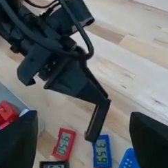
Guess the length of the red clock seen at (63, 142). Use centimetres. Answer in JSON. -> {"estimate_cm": 6.6}
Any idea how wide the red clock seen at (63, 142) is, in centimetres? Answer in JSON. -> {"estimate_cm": 3.8}
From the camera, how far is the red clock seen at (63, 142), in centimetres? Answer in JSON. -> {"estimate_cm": 48.3}
